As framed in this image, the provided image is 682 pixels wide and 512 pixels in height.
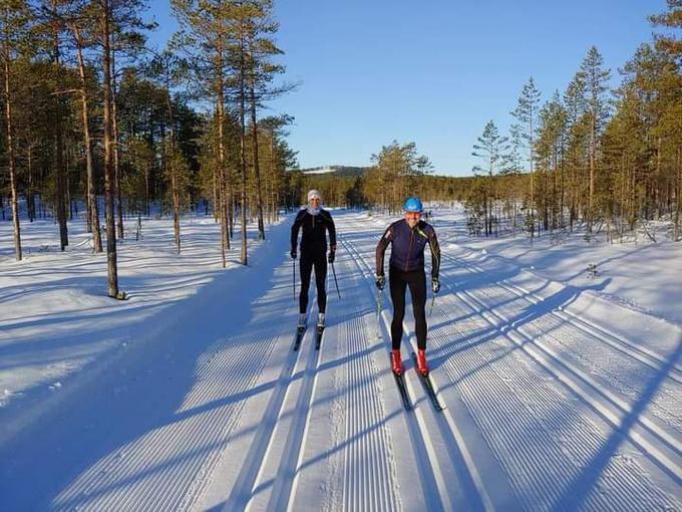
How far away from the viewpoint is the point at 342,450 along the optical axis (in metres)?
3.79

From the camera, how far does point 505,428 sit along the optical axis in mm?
4176

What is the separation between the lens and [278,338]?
7125 millimetres

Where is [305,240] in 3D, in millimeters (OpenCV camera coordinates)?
(-629, -275, 7785)

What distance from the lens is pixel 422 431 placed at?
410cm

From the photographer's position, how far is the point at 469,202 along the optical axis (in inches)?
1265

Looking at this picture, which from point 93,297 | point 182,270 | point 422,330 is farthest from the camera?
point 182,270

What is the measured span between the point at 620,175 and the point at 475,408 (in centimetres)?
3474

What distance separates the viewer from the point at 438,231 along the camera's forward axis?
36281 mm

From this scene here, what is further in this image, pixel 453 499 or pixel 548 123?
pixel 548 123

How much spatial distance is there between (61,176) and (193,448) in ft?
76.6

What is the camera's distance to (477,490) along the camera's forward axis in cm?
324

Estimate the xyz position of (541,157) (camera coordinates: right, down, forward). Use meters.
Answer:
(17.76, -8.77, 39.09)

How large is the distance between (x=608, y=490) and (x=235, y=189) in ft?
57.0

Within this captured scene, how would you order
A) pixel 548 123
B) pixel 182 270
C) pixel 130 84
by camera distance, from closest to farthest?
pixel 182 270 < pixel 130 84 < pixel 548 123

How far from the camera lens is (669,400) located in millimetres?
4691

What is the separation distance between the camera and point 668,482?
330 centimetres

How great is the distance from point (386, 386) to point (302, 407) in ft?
3.61

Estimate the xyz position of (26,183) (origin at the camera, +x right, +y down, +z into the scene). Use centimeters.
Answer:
(-3251, -752, 4553)

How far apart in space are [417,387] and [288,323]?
345 centimetres

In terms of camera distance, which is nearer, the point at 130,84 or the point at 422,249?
the point at 422,249

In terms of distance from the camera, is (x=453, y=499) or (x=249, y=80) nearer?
(x=453, y=499)

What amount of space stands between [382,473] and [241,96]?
1723cm
